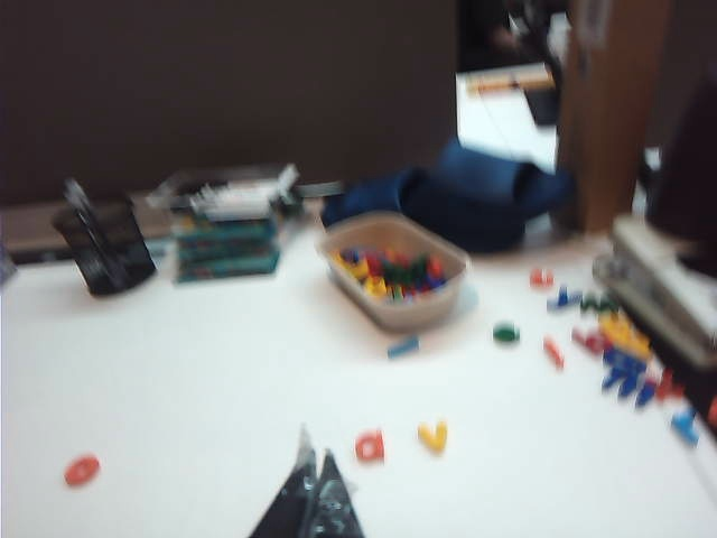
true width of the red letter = 0.9in.
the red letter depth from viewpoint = 15.0in.
